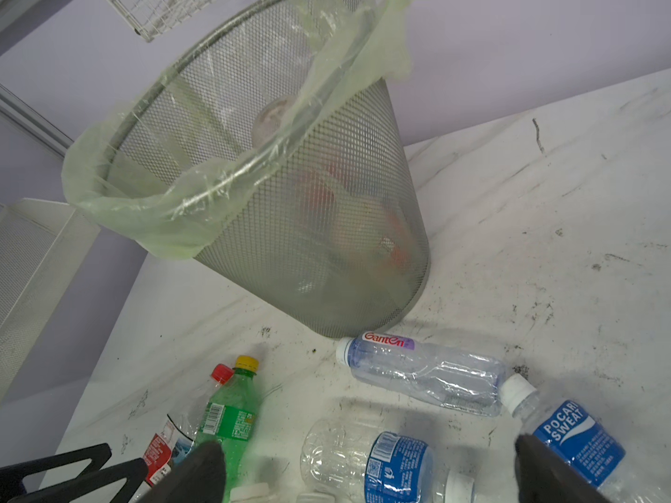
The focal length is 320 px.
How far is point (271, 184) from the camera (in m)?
0.19
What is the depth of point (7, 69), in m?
0.54
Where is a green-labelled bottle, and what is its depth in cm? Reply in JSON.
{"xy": [231, 411], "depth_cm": 38.3}
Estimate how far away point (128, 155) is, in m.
0.30
